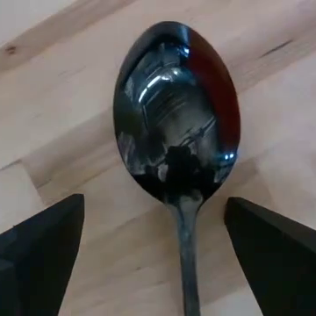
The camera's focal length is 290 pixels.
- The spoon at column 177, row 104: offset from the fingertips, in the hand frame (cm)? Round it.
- Right by 0 cm, up by 4 cm and back by 0 cm
